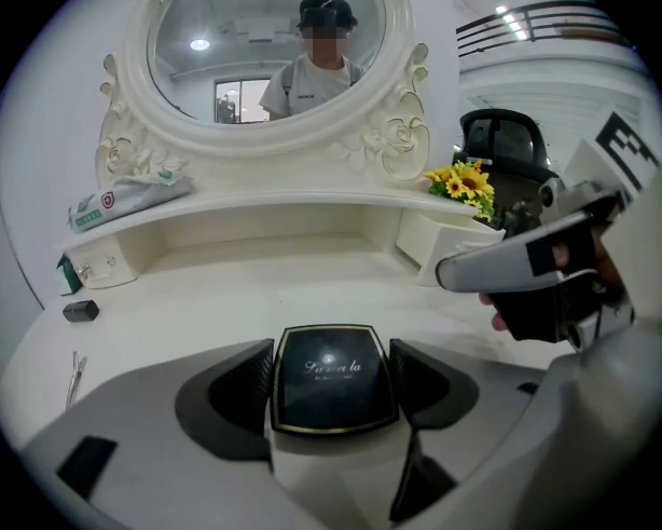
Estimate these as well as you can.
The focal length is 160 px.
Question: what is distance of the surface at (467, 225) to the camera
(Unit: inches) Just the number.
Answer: 9.1

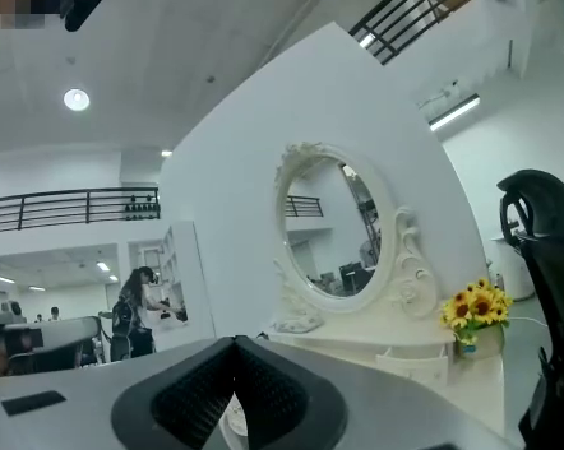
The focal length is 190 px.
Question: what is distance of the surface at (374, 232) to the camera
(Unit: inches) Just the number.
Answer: 25.9

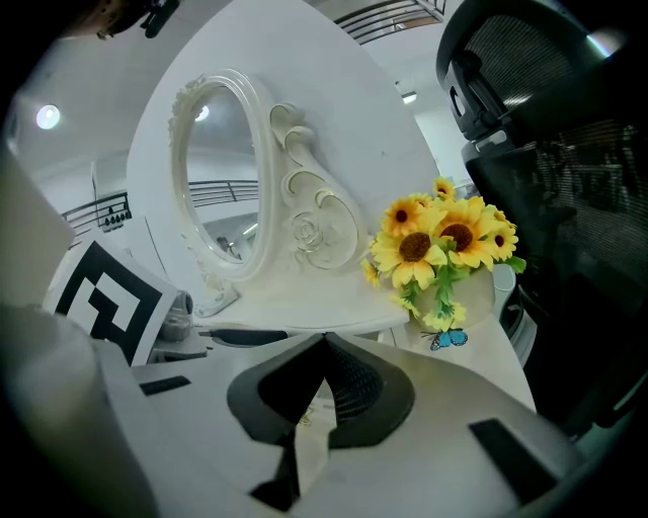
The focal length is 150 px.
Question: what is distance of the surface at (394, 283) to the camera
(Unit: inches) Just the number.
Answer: 5.7

